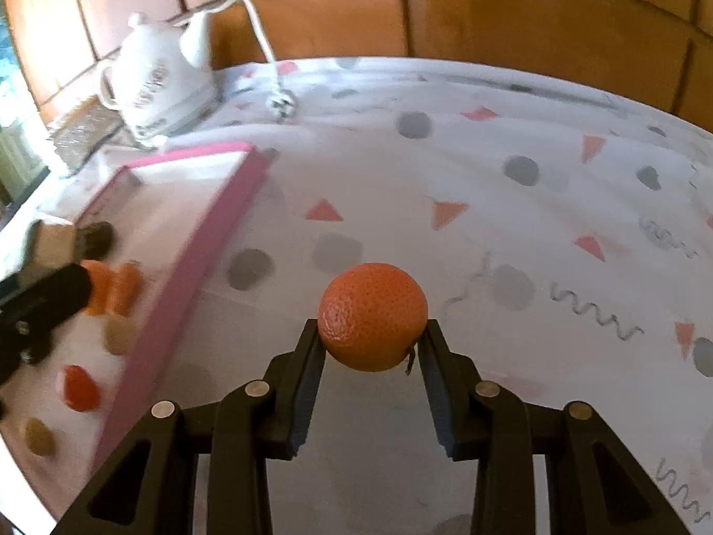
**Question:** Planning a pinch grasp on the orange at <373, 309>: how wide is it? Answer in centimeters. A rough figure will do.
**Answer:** 3 centimeters

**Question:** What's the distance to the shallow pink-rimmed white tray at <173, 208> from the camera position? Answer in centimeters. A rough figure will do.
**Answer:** 24 centimeters

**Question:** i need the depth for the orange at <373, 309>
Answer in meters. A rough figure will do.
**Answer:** 0.10 meters

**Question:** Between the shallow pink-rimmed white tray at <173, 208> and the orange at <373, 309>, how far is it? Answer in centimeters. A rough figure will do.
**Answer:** 23 centimeters

